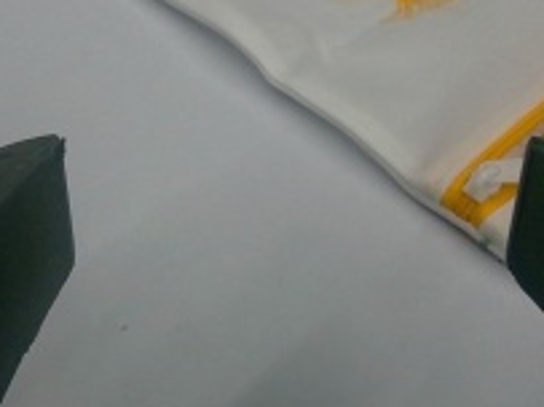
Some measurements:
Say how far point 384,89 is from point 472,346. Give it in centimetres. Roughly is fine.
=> 9 cm
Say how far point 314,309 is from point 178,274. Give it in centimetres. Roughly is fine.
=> 4 cm
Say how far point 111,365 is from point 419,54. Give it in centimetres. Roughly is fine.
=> 15 cm
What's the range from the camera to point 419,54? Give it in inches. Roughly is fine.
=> 8 in
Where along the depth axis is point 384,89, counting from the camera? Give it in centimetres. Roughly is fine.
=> 20 cm
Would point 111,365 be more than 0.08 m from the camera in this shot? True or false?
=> true
